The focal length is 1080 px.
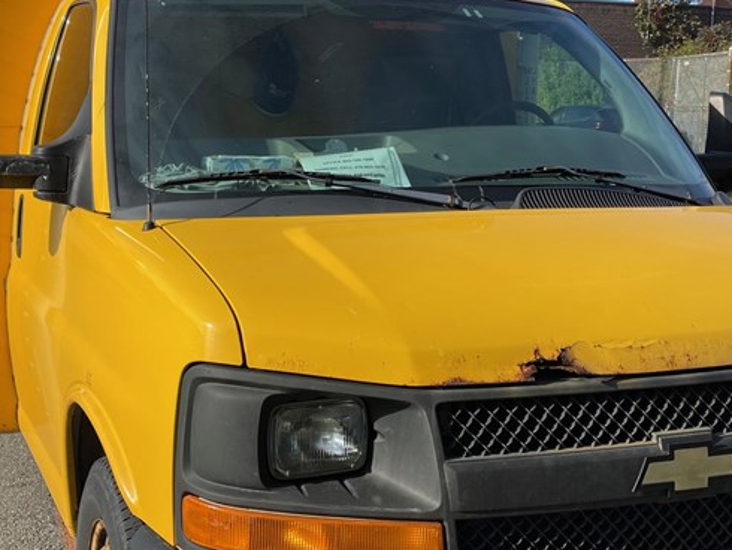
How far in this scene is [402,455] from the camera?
2125mm

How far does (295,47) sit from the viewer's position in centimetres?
336

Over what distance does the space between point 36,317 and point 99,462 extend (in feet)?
2.78

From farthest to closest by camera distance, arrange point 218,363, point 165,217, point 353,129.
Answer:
point 353,129
point 165,217
point 218,363

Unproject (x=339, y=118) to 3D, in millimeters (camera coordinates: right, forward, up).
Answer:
(-81, 3326, 481)

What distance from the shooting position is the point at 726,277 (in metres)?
2.45

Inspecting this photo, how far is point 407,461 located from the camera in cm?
212

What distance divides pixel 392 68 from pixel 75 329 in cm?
132

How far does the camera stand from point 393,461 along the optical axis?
213cm

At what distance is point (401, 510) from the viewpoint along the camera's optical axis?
2105 millimetres

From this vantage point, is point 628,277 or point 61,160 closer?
point 628,277

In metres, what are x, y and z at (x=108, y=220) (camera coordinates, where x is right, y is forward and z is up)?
(-0.68, 2.83, 0.14)

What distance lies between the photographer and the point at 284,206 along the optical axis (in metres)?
2.76

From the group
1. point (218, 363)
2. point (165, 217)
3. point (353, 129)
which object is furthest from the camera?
point (353, 129)

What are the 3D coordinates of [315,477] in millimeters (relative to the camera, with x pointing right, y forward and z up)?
(-100, 2150, -404)

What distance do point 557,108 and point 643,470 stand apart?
1701 mm

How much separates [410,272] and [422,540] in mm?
556

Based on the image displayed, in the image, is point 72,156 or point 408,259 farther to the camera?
point 72,156

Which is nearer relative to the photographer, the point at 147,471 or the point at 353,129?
the point at 147,471

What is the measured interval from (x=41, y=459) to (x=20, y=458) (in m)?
1.82

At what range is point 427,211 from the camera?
2.81 metres

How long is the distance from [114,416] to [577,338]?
3.59 ft

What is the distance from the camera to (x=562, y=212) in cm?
283
